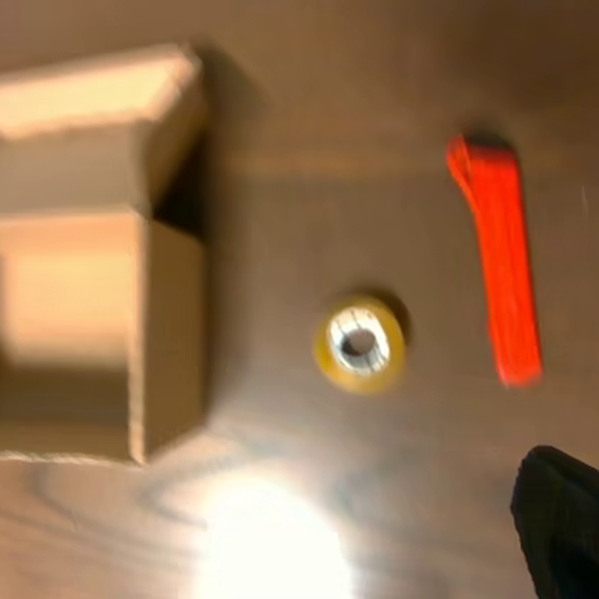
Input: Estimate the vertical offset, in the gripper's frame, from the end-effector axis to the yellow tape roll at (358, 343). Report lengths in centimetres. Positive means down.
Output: 10.2
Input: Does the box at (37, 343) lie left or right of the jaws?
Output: left
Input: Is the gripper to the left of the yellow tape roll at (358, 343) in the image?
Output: yes
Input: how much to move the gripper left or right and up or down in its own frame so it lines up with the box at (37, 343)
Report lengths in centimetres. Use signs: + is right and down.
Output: -15.0, 13.8
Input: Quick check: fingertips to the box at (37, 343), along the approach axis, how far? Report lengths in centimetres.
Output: 29.7
